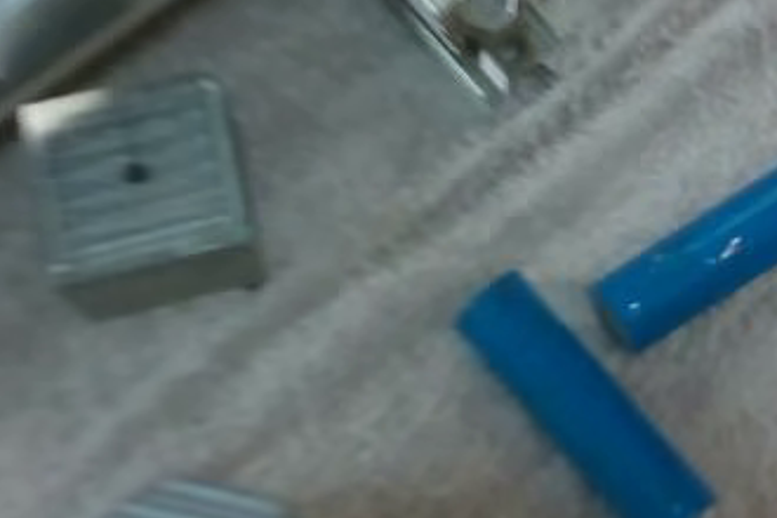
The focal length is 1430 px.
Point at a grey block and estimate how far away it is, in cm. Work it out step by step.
Pixel: (147, 215)
Endpoints: (120, 92), (162, 302)
Apparent size = sqrt((162 - 120)**2 + (302 - 92)**2) = 214 px
Physical size ~ 4.5 cm
Distance = focal length * physical size / apparent size = 1430 * 4.5 / 214 = 30.1 cm
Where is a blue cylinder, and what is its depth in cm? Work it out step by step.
Pixel: (627, 462)
Endpoints: (551, 440), (615, 384)
Apparent size = sqrt((615 - 551)**2 + (440 - 384)**2) = 85 px
Physical size ~ 1.8 cm
Distance = focal length * physical size / apparent size = 1430 * 1.8 / 85 = 30.3 cm
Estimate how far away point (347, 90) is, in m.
0.329
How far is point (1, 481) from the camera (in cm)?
30.5
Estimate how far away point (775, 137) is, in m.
0.325
